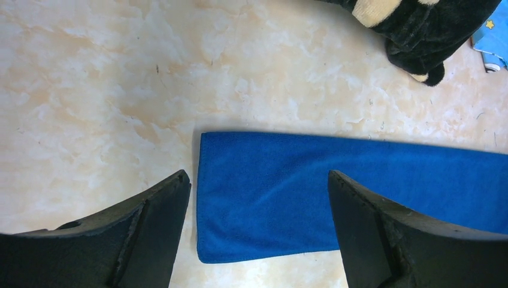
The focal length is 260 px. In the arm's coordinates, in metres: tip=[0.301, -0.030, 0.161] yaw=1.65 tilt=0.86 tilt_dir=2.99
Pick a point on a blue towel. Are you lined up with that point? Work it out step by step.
Blue towel: at (265, 219)
Spot straight below the gripper: (224, 156)
Error right in the image ≈ 0.051 m
Error up in the image ≈ -0.077 m
Image right, in the arm's axes = (cos(yaw), sin(yaw)) = (cos(1.65), sin(1.65)) = (-0.079, 0.997)
Image up, in the arm's axes = (-sin(yaw), cos(yaw)) = (-0.997, -0.079)
Move = error right × image right + error up × image up = 0.051 × (-0.079, 0.997) + (-0.077) × (-0.997, -0.079) = (0.073, 0.057) m
Target = tip + move = (0.301, -0.030) + (0.073, 0.057) = (0.374, 0.027) m
Length of the move = √(0.073² + 0.057²) = 0.093 m
Lined up (within 0.02 m)? 0.093 ≥ 0.02, so no
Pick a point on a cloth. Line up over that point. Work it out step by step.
Cloth: at (491, 35)
Spot straight below the gripper: (224, 156)
Error right in the image ≈ 0.388 m
Error up in the image ≈ 0.170 m
Image right, in the arm's axes = (cos(yaw), sin(yaw)) = (cos(1.65), sin(1.65)) = (-0.079, 0.997)
Image up, in the arm's axes = (-sin(yaw), cos(yaw)) = (-0.997, -0.079)
Move = error right × image right + error up × image up = 0.388 × (-0.079, 0.997) + 0.170 × (-0.997, -0.079) = (-0.200, 0.373) m
Target = tip + move = (0.301, -0.030) + (-0.200, 0.373) = (0.101, 0.343) m
Length of the move = √((-0.200)² + 0.373²) = 0.423 m
Lined up to begin with (within 0.02 m)? 0.423 ≥ 0.02, so no
